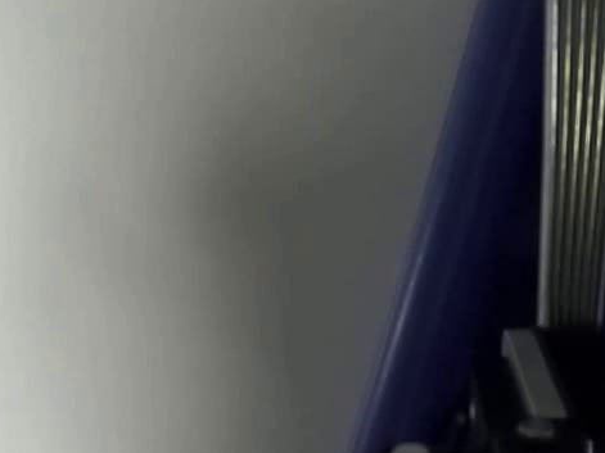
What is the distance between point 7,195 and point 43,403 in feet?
0.249

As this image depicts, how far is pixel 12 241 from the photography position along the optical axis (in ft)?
1.019

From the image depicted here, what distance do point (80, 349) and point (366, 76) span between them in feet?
0.462

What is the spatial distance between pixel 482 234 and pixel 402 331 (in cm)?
3.4

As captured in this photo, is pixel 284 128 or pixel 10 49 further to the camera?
pixel 10 49

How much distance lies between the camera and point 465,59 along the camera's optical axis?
0.651 feet

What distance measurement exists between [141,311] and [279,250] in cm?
5.6

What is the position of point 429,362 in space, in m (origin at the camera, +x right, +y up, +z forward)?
(0.034, -0.037, 0.231)

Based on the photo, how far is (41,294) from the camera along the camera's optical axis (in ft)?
1.023

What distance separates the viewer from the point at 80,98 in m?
0.287

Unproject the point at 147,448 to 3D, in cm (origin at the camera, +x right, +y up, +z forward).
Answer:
(-5.4, -7.9, 31.2)

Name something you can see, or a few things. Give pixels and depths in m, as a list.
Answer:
- silver utensil (588, 77): 0.151 m

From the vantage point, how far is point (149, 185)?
0.286m

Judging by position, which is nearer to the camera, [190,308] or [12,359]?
[190,308]

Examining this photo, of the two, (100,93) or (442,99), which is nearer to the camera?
(442,99)

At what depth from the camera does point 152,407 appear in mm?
308

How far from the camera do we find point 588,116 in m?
0.153

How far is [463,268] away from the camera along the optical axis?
8.93 inches
